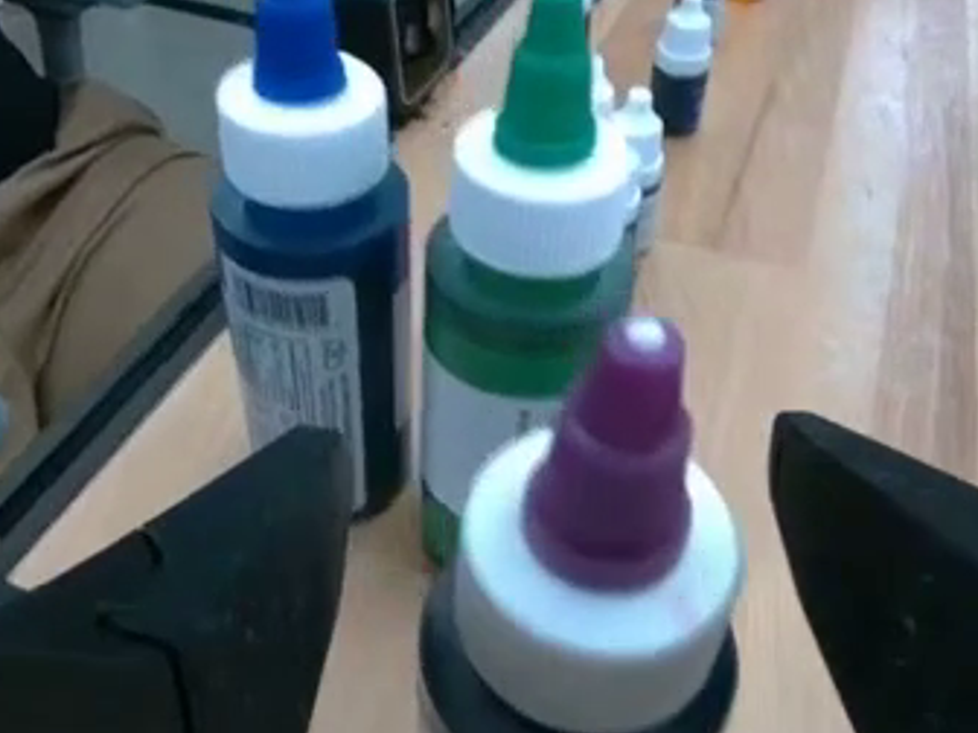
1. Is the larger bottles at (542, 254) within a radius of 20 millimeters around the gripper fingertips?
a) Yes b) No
b
